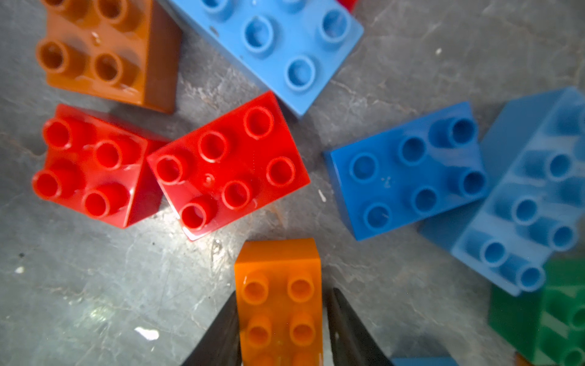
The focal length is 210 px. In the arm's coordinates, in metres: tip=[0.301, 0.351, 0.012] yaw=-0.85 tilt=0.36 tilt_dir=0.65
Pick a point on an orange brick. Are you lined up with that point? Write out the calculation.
Orange brick: at (278, 300)
Spot straight below the gripper: (288, 299)
Gap right in the image ≈ -0.004 m
Gap up in the image ≈ 0.012 m
Image right, in the arm's axes = (cos(yaw), sin(yaw)) = (cos(-0.85), sin(-0.85)) = (0.660, -0.751)
Image up, in the arm's axes = (-sin(yaw), cos(yaw)) = (0.751, 0.660)
Move = gap right × image right + gap up × image up = -0.004 × (0.660, -0.751) + 0.012 × (0.751, 0.660) = (0.006, 0.011) m
Goal = tip + move = (0.301, 0.351) + (0.006, 0.011) = (0.307, 0.362) m
Length of the move = √(0.006² + 0.011²) = 0.013 m
Lined up (within 0.02 m)? 0.013 < 0.02, so yes
